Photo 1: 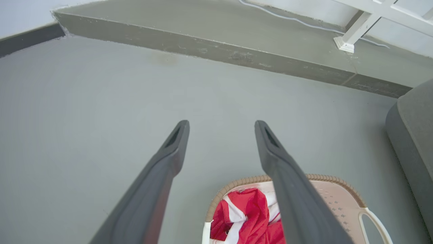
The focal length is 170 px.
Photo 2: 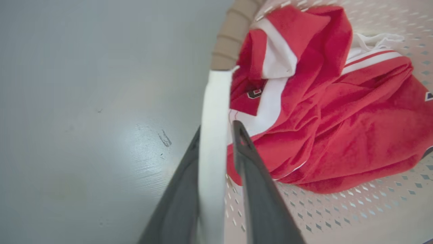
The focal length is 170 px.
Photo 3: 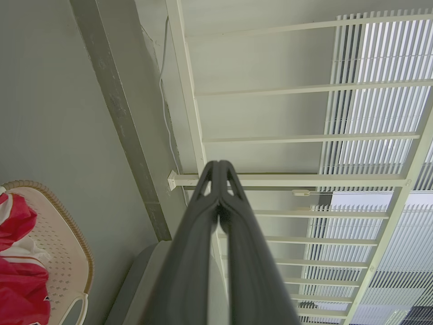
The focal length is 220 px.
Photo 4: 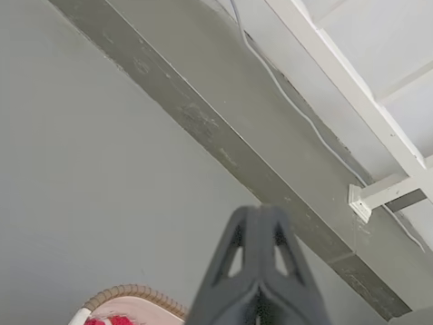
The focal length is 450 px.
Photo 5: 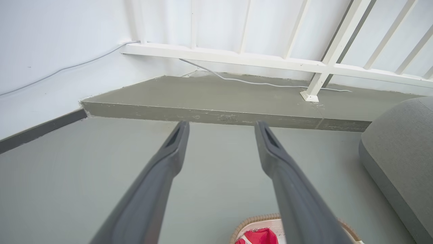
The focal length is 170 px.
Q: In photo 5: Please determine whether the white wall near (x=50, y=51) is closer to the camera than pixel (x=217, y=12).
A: Yes
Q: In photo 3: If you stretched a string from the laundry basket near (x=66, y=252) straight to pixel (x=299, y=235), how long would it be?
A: 43.2 inches
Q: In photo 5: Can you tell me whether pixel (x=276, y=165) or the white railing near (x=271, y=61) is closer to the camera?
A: Pixel (x=276, y=165)
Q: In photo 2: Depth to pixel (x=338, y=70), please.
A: 4.9 inches
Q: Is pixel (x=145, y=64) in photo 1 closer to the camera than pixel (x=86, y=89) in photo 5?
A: Yes
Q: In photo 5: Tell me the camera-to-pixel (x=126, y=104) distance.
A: 25.3 inches
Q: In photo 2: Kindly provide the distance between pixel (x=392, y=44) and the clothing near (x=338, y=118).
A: 4.0 inches
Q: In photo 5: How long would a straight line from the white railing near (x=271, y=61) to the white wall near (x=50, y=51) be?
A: 29.5 inches
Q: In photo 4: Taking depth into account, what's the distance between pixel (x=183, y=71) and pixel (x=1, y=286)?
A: 17.4 inches
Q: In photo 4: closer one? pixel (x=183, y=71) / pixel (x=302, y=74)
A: Pixel (x=183, y=71)
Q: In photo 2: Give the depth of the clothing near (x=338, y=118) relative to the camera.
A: 6.4 inches
